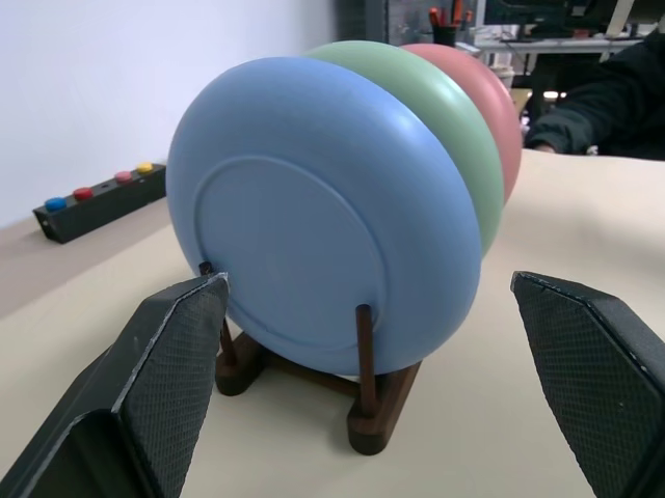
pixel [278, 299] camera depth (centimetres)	23
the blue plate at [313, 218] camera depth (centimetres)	19
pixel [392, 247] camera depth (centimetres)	18
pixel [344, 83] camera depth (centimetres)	17
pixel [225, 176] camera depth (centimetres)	20
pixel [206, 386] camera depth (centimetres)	9
